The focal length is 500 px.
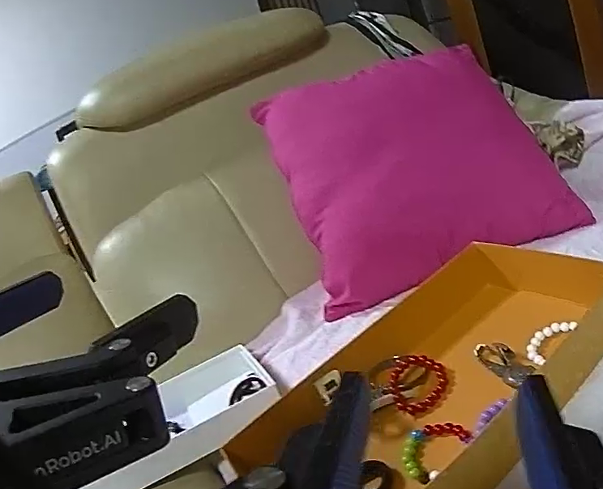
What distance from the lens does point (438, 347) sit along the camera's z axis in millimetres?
506

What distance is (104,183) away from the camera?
0.83 meters

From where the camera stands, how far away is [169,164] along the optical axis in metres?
0.84

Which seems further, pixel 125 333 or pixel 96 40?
pixel 96 40

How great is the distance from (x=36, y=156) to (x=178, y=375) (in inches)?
145.67

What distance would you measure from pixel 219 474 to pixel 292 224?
0.37 meters

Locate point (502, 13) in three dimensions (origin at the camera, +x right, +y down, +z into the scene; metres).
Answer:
(0.449, -0.562, 1.027)

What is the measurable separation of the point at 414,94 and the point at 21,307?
617mm

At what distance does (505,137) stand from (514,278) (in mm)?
243

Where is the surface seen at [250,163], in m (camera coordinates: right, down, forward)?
(-0.085, -0.129, 0.802)

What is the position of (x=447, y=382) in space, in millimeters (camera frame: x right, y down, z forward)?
(136, 133, 447)

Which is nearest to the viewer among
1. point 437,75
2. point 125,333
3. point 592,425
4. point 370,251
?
point 125,333

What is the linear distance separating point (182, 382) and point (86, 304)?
0.32 metres

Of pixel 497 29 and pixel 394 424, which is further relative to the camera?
pixel 497 29

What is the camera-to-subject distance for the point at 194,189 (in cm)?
78.9

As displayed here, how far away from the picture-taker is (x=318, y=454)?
95 millimetres

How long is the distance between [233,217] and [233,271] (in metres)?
0.08

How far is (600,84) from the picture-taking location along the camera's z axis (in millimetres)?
893

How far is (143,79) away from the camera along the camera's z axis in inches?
32.76

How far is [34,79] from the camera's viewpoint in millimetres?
3550

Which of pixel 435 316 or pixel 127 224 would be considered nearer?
pixel 435 316

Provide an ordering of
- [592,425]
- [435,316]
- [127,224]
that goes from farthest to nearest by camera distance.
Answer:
[127,224], [435,316], [592,425]

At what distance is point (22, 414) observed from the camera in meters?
0.11
